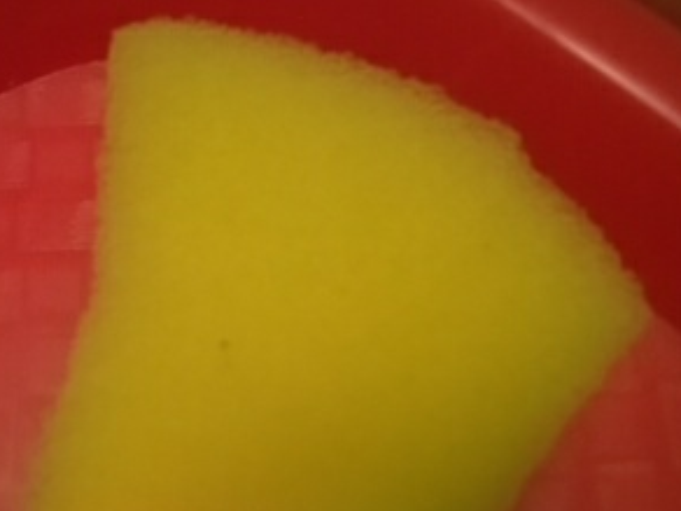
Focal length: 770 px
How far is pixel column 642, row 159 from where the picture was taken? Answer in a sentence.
The estimated depth of pixel column 642, row 159 from the camera is 8.6 centimeters.
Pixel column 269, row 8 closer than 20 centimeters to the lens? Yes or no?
Yes
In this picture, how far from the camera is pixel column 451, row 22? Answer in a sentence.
Pixel column 451, row 22 appears at a camera distance of 9.1 centimeters.
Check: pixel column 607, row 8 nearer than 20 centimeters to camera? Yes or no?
Yes
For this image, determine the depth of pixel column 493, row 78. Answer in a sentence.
From where the picture was taken, pixel column 493, row 78 is about 9.2 centimeters away.
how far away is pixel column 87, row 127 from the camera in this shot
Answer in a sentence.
The camera depth at pixel column 87, row 127 is 9.2 centimeters.
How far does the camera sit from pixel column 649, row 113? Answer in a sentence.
In this image, the depth of pixel column 649, row 113 is roughly 8.4 centimeters.
